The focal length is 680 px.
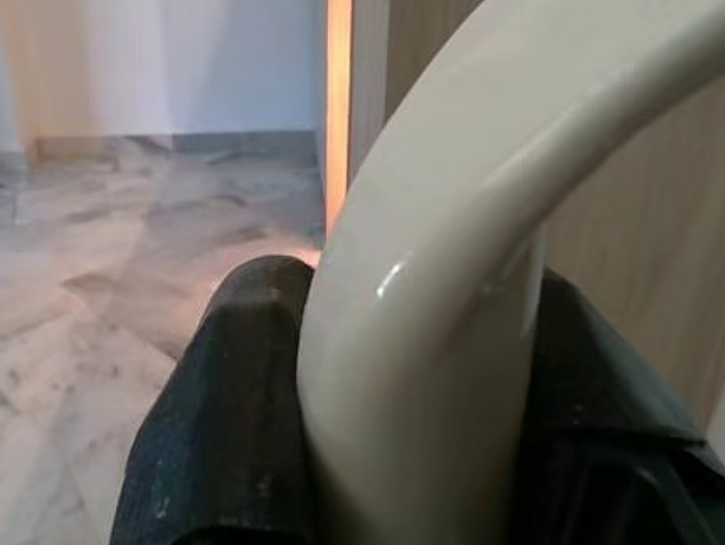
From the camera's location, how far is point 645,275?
0.818m

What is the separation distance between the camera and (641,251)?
80.5 centimetres

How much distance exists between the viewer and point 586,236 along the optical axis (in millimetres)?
787

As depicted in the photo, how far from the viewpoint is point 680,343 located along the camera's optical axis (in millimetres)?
859

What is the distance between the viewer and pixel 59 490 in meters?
1.035

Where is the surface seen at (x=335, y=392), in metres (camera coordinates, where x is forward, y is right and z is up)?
(0.059, -0.002, -0.010)

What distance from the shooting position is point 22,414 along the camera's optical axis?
1.196 m

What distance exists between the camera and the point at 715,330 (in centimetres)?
85.7

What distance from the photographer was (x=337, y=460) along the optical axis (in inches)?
2.35

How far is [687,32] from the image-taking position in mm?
68

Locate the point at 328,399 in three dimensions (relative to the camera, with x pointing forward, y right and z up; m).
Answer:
(0.060, -0.003, -0.011)
